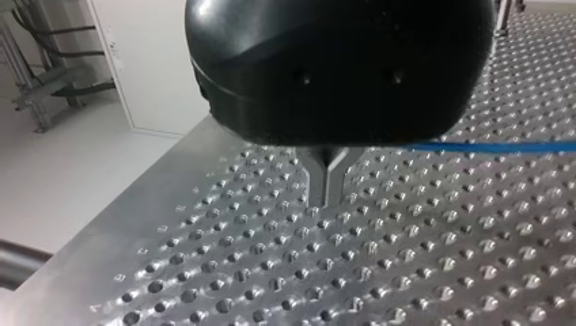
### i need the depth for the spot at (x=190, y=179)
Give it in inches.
I'd say 11.6 in.

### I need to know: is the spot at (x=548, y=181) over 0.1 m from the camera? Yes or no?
yes

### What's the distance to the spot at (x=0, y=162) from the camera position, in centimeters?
The spot at (x=0, y=162) sits about 163.6 cm away.

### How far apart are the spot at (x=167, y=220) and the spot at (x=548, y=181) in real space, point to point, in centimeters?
24.7 cm or so.

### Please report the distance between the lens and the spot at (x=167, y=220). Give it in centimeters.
The spot at (x=167, y=220) sits about 26.1 cm away.

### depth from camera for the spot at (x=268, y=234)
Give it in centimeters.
The camera is 24.6 cm from the spot at (x=268, y=234).

